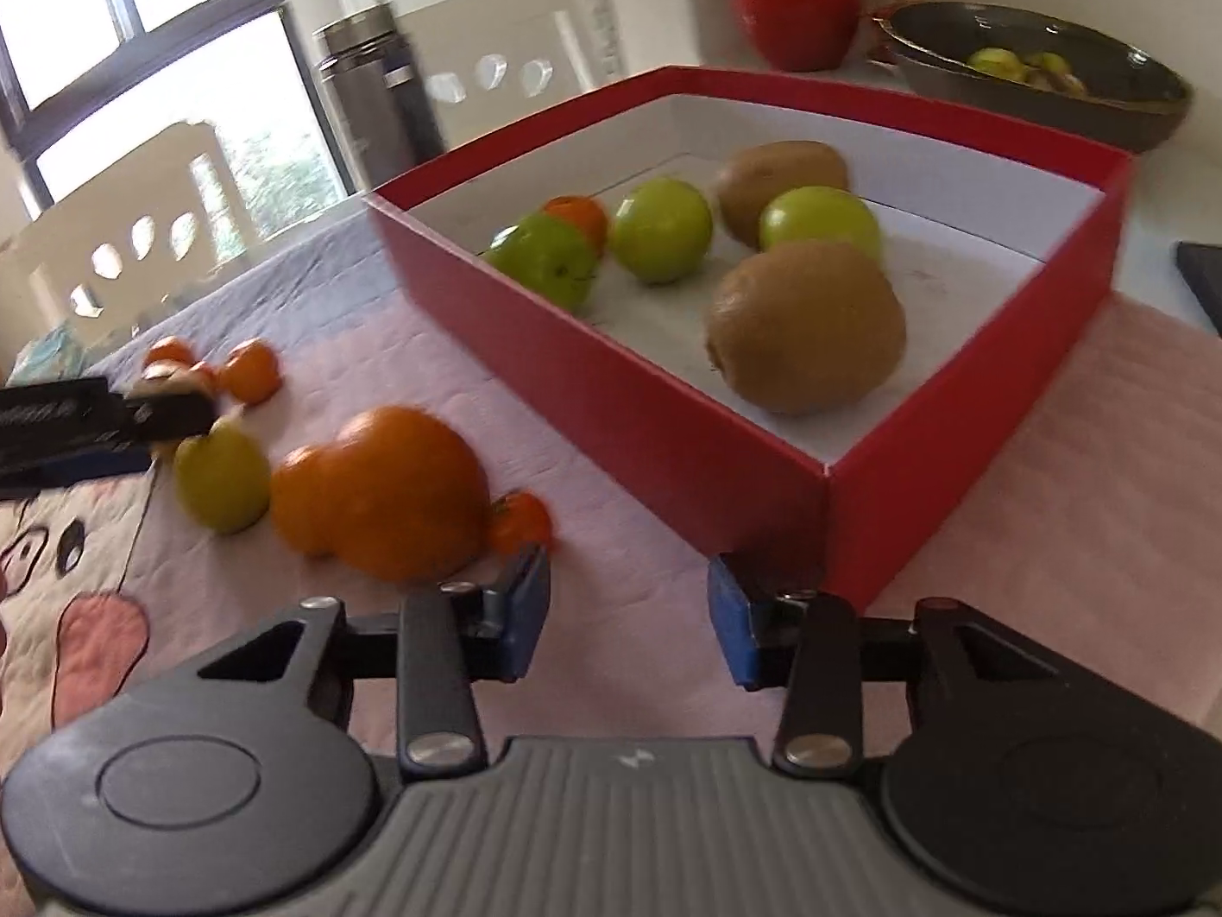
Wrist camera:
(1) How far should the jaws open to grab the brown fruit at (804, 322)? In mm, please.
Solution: It's about 62 mm across.
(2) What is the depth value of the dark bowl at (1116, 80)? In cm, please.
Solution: 38.8 cm from the camera.
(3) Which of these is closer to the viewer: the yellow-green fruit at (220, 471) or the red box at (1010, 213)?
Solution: Pretty sure it's the yellow-green fruit.
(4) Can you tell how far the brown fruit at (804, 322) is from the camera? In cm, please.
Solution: Maybe 18.9 cm.
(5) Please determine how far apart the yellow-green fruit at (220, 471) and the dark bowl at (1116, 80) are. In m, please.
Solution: Estimated: 0.679 m.
